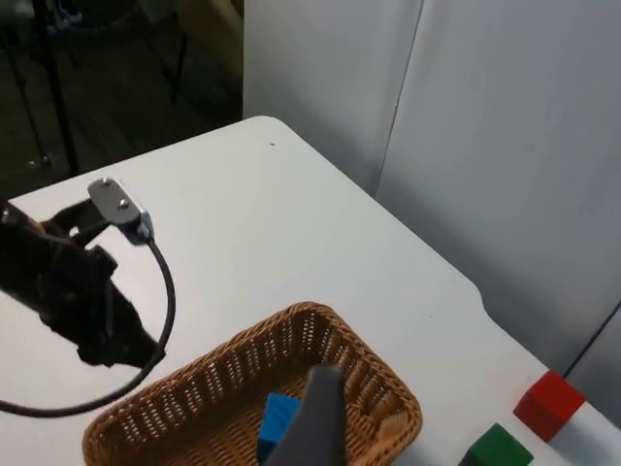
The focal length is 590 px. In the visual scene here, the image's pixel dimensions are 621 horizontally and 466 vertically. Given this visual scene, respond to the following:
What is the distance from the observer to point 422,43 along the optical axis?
0.791 metres

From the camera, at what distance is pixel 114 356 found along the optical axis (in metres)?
0.469

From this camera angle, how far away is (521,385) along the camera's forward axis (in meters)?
0.720

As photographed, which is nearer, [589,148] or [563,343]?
[589,148]

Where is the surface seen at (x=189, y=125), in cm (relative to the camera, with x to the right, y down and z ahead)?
(-45.5, -47.3, 225.6)

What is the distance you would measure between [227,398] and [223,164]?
41.6 cm

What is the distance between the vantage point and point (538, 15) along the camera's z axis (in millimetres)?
646

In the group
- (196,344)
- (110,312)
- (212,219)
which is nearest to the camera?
(110,312)

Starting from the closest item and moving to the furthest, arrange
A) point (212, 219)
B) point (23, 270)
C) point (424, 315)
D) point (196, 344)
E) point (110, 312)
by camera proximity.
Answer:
point (23, 270)
point (110, 312)
point (196, 344)
point (424, 315)
point (212, 219)

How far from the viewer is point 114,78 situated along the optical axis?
2419 mm

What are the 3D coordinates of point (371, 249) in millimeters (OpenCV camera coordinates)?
(89, 0, 846)

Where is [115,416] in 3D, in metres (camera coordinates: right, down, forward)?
(-0.183, 0.158, 0.564)

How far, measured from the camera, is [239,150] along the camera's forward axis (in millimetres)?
966

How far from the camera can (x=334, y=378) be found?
108mm

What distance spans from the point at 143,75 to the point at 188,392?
211.2 cm

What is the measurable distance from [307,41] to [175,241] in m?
0.420

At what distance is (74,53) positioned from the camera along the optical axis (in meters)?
2.504

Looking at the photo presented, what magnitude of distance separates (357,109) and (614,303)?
1.557 ft

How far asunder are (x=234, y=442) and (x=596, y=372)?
473 millimetres

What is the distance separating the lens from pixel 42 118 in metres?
2.179

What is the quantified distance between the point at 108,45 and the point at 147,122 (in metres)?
0.590

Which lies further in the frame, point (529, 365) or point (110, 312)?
point (529, 365)
